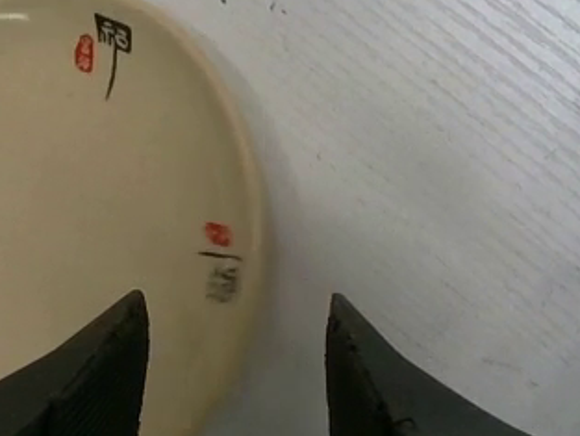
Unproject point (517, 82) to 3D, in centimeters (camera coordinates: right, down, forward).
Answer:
(6.1, -3.6, 19.6)

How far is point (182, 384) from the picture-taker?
21.3 centimetres

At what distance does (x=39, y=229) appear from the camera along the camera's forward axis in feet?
0.726

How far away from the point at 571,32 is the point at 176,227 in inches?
4.74

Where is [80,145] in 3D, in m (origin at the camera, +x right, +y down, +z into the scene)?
(-0.063, -0.022, 0.217)

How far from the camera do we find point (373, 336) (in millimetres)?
120

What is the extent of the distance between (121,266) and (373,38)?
0.099 m

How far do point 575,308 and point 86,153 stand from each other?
14.6 centimetres

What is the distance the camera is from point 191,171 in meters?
0.211

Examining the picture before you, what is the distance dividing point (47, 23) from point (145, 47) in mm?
31

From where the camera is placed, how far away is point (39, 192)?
22.0cm

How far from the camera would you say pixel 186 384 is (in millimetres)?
213

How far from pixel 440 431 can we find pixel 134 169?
0.153m

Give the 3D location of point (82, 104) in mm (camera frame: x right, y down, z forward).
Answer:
(-62, -34, 215)

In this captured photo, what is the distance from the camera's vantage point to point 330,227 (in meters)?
0.208

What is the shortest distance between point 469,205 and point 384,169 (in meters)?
0.025

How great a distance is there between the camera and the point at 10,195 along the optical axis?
8.71 inches

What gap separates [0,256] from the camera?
0.224 m
